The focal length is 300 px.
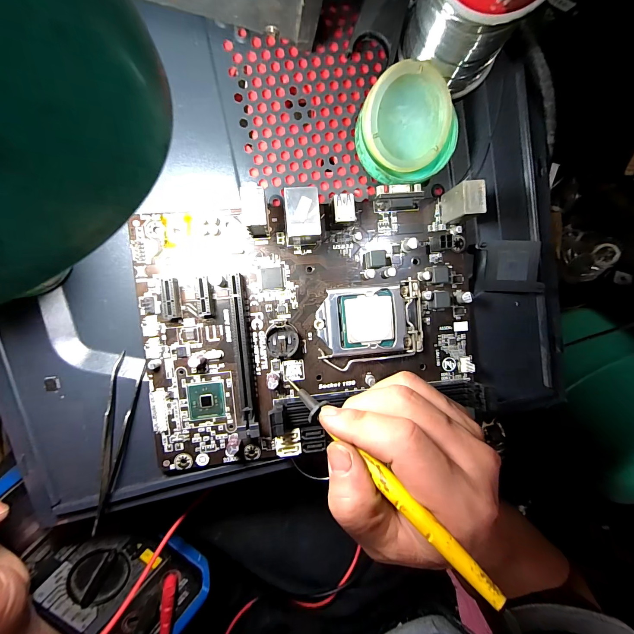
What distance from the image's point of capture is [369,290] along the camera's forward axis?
0.206 meters

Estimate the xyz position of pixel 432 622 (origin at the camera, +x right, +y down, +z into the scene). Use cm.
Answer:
(11.5, 30.3, 30.2)

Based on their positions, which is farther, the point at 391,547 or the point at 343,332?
the point at 343,332

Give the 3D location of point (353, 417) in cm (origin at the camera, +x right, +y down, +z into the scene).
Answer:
(1.8, 5.1, 15.3)

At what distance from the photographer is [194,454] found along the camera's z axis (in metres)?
0.201

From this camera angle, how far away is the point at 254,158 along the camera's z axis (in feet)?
0.655

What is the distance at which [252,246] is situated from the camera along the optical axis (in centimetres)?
20.1

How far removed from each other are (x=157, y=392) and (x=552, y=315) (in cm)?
28.9

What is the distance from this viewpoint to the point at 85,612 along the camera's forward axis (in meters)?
0.230

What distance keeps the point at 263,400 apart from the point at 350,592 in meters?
0.245

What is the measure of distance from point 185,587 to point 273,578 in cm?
7.9

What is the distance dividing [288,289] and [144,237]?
0.096 metres

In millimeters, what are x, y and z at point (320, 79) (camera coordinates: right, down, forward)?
(2, -156, 200)

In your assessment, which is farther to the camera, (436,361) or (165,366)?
(436,361)

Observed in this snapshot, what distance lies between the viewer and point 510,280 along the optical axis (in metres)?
0.217

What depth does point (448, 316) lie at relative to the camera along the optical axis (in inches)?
8.64

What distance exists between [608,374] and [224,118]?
0.628 m

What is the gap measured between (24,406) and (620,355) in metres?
0.696

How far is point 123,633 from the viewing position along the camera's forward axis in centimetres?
23.5

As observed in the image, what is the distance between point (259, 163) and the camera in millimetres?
201

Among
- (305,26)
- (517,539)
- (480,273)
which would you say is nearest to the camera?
(305,26)

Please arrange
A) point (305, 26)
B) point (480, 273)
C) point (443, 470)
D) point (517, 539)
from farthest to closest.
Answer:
1. point (517, 539)
2. point (480, 273)
3. point (305, 26)
4. point (443, 470)

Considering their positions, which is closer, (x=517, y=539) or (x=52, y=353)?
(x=52, y=353)
